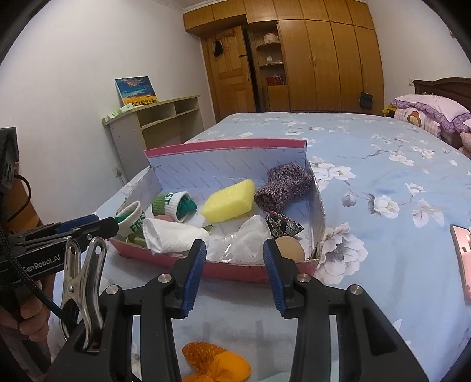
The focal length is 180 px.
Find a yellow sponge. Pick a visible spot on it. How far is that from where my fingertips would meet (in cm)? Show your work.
Where the fingertips would meet: pixel (237, 247), depth: about 12.9 cm
Yellow sponge: pixel (230, 200), depth: about 22.8 cm
Ahead = object depth - fingertip depth = 22.8 - 12.9 = 9.9 cm
Right of the fingertips: about -0.9 cm
Down from the fingertips: about -3.3 cm
Total distance = sqrt(ahead^2 + right^2 + down^2) = sqrt(9.9^2 + (-0.9)^2 + (-3.3)^2) = 10.5 cm
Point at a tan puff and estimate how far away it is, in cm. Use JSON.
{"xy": [290, 248], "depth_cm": 16.1}
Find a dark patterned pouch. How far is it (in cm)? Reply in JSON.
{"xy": [282, 226], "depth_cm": 19.3}
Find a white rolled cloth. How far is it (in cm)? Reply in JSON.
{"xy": [174, 235], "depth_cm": 17.9}
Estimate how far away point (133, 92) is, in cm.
132.6
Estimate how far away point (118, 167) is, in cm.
134.0
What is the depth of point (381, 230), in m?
0.183
